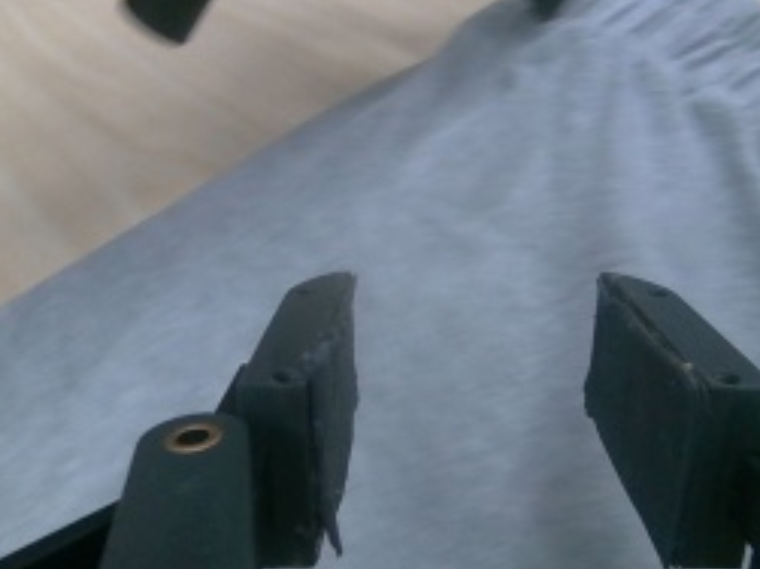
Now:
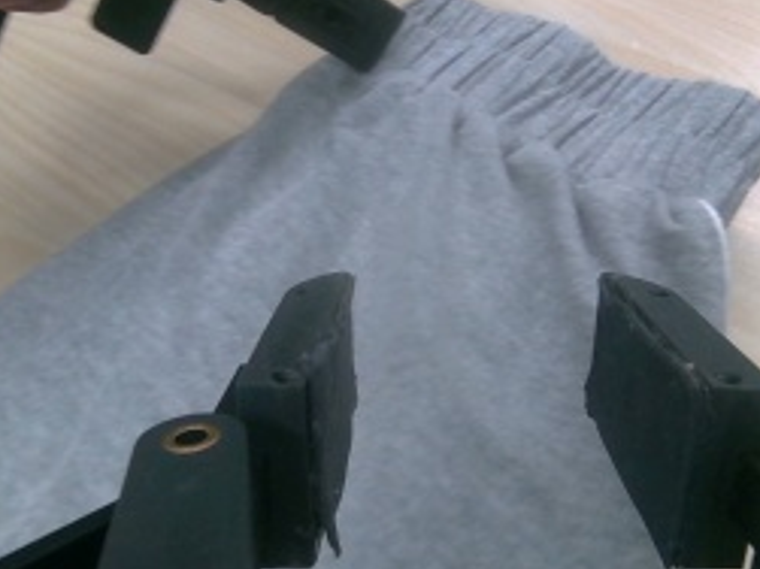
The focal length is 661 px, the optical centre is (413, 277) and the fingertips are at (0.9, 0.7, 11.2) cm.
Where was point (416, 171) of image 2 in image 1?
[595, 104]
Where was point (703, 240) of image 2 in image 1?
out of view
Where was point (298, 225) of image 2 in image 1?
[485, 145]
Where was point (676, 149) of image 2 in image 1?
out of view
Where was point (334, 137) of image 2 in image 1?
[513, 72]
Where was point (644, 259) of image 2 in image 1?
out of view
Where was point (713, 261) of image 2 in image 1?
out of view
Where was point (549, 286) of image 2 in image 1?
[732, 211]
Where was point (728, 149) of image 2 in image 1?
out of view
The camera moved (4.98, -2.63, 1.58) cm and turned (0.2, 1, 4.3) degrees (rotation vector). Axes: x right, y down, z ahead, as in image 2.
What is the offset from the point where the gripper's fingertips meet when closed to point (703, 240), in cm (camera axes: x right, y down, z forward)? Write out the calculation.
In image 1: out of view, so can't triangulate
Estimated depth ≈ 15.9 cm
Right of the camera = (x − centre x) × depth ÷ focal length = (703 − 413) × 15.9 ÷ 661 = 7.0 cm
Down from the camera = (y − centre y) × depth ÷ focal length = (240 − 277) × 15.9 ÷ 661 = -0.9 cm
From the fingertips = (right, down, depth) − fingertips = (7.0, -0.9, 15.9) − (0.9, 0.7, 11.2) = (6.1, -1.6, 4.7) cm
Is that point where the fingertips would close? no
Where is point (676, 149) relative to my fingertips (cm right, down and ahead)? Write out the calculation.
In image 1: out of view, so can't triangulate
Estimated depth ≈ 17.9 cm
Right of the camera = (x − centre x) × depth ÷ focal length = (676 − 413) × 17.9 ÷ 661 = 7.1 cm
Down from the camera = (y − centre y) × depth ÷ focal length = (149 − 277) × 17.9 ÷ 661 = -3.5 cm
From the fingertips = (right, down, depth) − fingertips = (7.1, -3.5, 17.9) − (0.9, 0.7, 11.2) = (6.2, -4.2, 6.7) cm
Is that point where the fingertips would close? no
